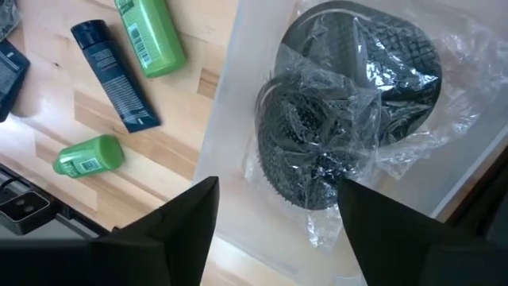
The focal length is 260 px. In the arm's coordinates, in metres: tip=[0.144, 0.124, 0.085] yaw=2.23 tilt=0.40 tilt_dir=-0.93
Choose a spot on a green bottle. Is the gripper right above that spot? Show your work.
Green bottle: at (94, 157)
Spot straight below the gripper: (302, 157)
Gap right in the picture ≈ -0.224 m
Gap up in the picture ≈ -0.049 m
Picture right, in the arm's axes = (cos(yaw), sin(yaw)) = (cos(2.23), sin(2.23)) = (-0.612, 0.790)
Picture up, in the arm's axes = (-sin(yaw), cos(yaw)) = (-0.790, -0.612)
Move = gap right × picture right + gap up × picture up = -0.224 × (-0.612, 0.790) + (-0.049) × (-0.790, -0.612) = (0.176, -0.147) m
Target = tip + move = (0.144, 0.124) + (0.176, -0.147) = (0.320, -0.023) m
Length of the move = √(0.176² + (-0.147)²) = 0.229 m
Lined up (within 0.02 m)? 0.229 ≥ 0.02, so no
